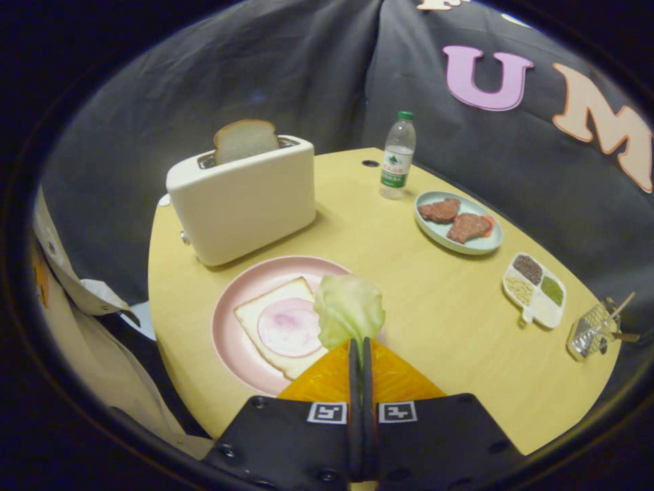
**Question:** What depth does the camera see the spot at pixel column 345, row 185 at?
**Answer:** The range from the camera to the spot at pixel column 345, row 185 is 0.549 m.

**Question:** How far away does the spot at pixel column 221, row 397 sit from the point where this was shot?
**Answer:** Measured from the camera, the spot at pixel column 221, row 397 is 0.190 m away.

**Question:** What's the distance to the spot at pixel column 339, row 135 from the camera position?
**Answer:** The depth of the spot at pixel column 339, row 135 is 0.884 m.

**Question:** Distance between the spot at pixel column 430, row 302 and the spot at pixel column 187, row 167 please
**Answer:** Straight-line distance, the spot at pixel column 430, row 302 to the spot at pixel column 187, row 167: 0.426 m.

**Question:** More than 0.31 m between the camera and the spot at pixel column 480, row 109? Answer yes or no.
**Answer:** yes

